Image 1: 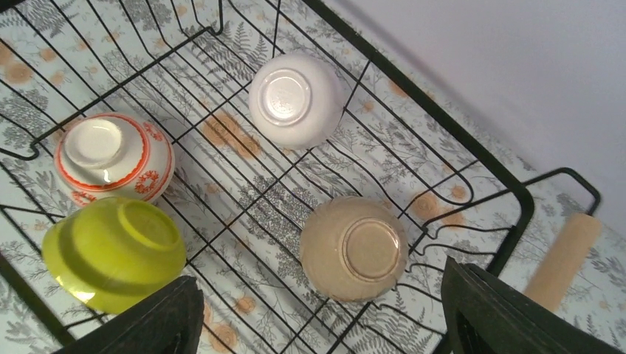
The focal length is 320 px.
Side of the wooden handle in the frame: right.
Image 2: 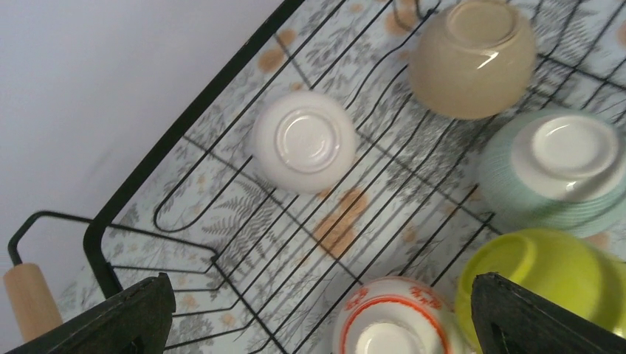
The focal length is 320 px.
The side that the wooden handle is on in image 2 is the left.
